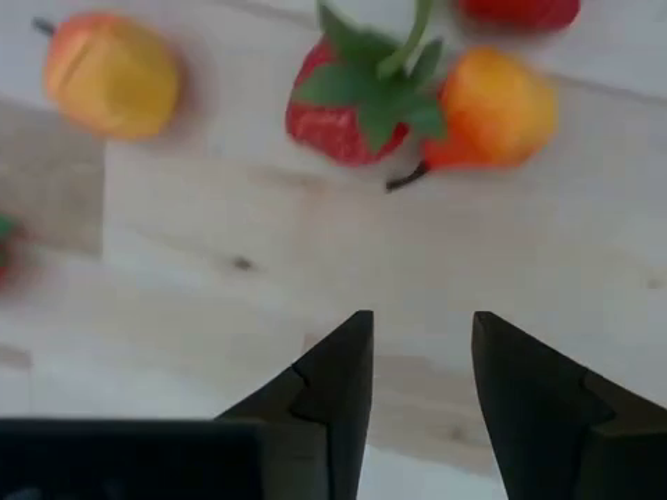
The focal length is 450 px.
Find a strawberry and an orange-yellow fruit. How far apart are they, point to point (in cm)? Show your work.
Strawberry: pixel (360, 102), depth ≈ 10.1 cm
Orange-yellow fruit: pixel (110, 64), depth ≈ 10.9 cm
Difference across the image ≈ 6.3 cm
Depth difference = 10.9 - 10.1 = 0.8 cm
Distance = √(difference across the image² + depth difference²) = √(6.3² + 0.8²) = 6.4 cm
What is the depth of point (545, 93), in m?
0.105
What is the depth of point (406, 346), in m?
0.150
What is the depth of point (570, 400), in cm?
6.4
